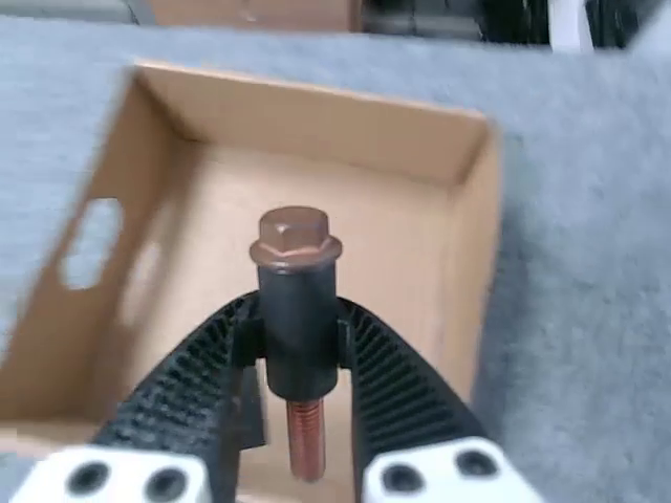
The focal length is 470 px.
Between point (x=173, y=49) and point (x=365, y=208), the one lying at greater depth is point (x=173, y=49).
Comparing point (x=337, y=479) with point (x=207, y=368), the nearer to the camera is point (x=207, y=368).
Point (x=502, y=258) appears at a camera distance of 26.7 centimetres.
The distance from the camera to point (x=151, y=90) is 25.4 centimetres.
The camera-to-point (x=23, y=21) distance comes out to 34.1 centimetres.
